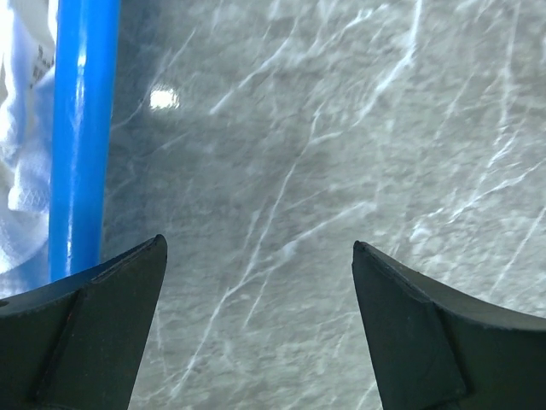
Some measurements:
> What's the depth of the point at <392, 215> in this frame? Answer in a sentence.
The point at <392, 215> sits about 31.7 centimetres away.
> What's the depth of the point at <88, 18> in this frame? Answer in a sentence.
It's about 11.2 centimetres away.
> Tell me how far into the scene the point at <454, 117> sits, measured from the camera. Answer in a sentence.
The depth is 31.2 centimetres.
> How far back from the lens is the point at <443, 123>? Answer in a sentence.
It's 31.0 centimetres away.
> If you measured straight from the point at <390, 379> to the point at <88, 18> with a ruler, what would you get? Tell me briefly.
Looks like 15.3 centimetres.
> Depth ordering question: the point at <545, 118> in front of the point at <384, 284> relative to the camera? Answer yes or no.
no
> the depth at the point at <390, 379>? Tell me briefly.
Estimated at 10.2 centimetres.
